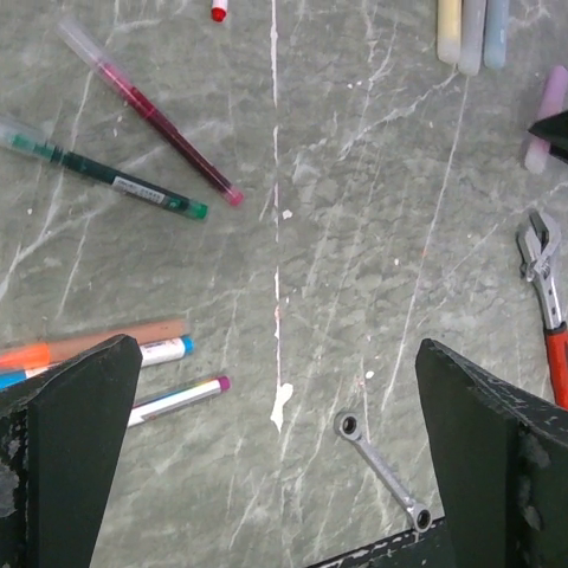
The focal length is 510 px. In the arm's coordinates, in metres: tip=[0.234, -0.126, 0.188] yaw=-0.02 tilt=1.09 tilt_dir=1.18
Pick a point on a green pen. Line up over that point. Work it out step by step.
Green pen: at (75, 159)
Spot straight below the gripper: (108, 335)
Gap right in the image ≈ -0.026 m
Gap up in the image ≈ 0.097 m
Image right, in the arm's axes = (cos(yaw), sin(yaw)) = (cos(-0.02), sin(-0.02)) = (1.000, -0.020)
Image up, in the arm's axes = (-sin(yaw), cos(yaw)) = (0.020, 1.000)
Move = gap right * image right + gap up * image up = -0.026 * (1.000, -0.020) + 0.097 * (0.020, 1.000) = (-0.024, 0.098) m
New position = tip + move = (0.234, -0.126) + (-0.024, 0.098) = (0.210, -0.028) m
Distance to move = sqrt((-0.024)^2 + 0.098^2) = 0.101 m
Lined up already (within 0.02 m)? 0.101 >= 0.02, so no
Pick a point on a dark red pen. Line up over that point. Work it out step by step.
Dark red pen: at (152, 114)
Spot straight below the gripper: (108, 335)
Gap right in the image ≈ 0.015 m
Gap up in the image ≈ 0.131 m
Image right, in the arm's axes = (cos(yaw), sin(yaw)) = (cos(-0.02), sin(-0.02)) = (1.000, -0.020)
Image up, in the arm's axes = (-sin(yaw), cos(yaw)) = (0.020, 1.000)
Move = gap right * image right + gap up * image up = 0.015 * (1.000, -0.020) + 0.131 * (0.020, 1.000) = (0.018, 0.131) m
New position = tip + move = (0.234, -0.126) + (0.018, 0.131) = (0.252, 0.005) m
Distance to move = sqrt(0.018^2 + 0.131^2) = 0.132 m
Lined up already (within 0.02 m)? 0.132 >= 0.02, so no
